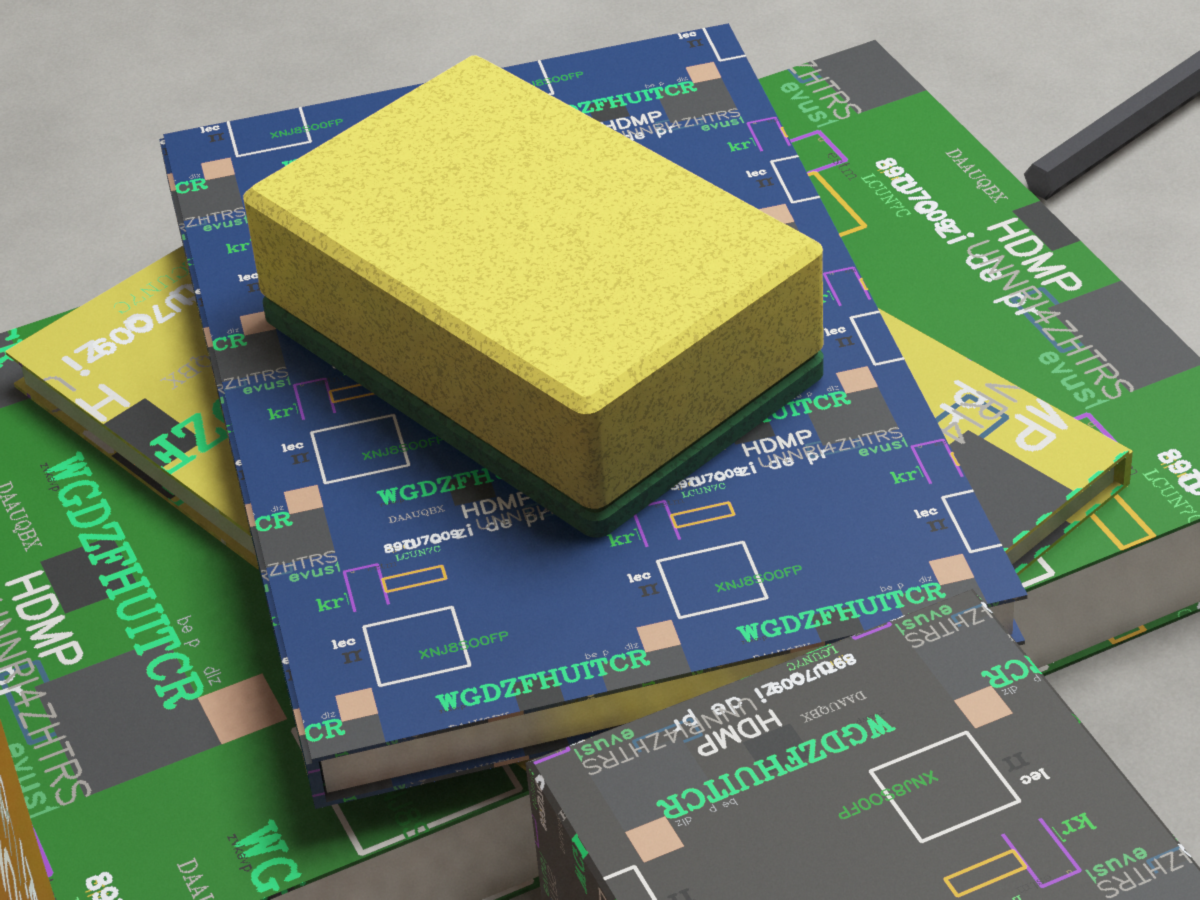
the sponge located at (x=539, y=290) camera range: 49.3 cm.
nearer of the surface at (x=342, y=352) and the surface at (x=162, y=184): The surface at (x=342, y=352).
foreground pick, the surface at (x=793, y=674) vs the surface at (x=933, y=424): The surface at (x=793, y=674).
d(the surface at (x=759, y=140), the sponge located at (x=539, y=290)): 9.9 cm.
sensor-to-surface at (x=759, y=140) distance: 57.5 cm.
distance camera to the surface at (x=140, y=22): 70.6 cm.
Distance (the surface at (x=578, y=62), the surface at (x=933, y=424)): 13.6 cm.
